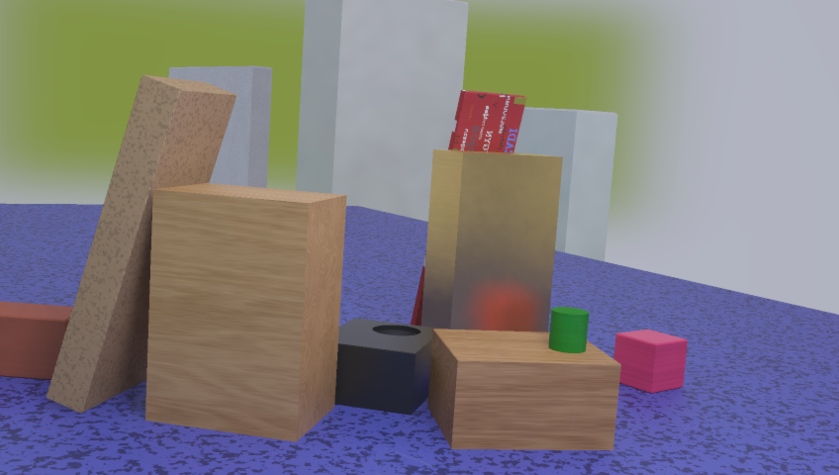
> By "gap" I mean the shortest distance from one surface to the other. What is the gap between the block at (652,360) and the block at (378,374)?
139 millimeters.
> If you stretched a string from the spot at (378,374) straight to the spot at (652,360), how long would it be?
217 millimeters.
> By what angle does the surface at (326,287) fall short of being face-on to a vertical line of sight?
90 degrees.
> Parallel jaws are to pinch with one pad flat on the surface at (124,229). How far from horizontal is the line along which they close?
0 degrees.
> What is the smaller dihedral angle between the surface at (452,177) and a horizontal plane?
90 degrees.
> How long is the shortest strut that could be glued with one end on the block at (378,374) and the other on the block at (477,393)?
5 millimeters.
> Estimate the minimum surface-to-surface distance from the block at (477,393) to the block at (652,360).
86 millimeters.
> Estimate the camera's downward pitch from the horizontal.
7 degrees.
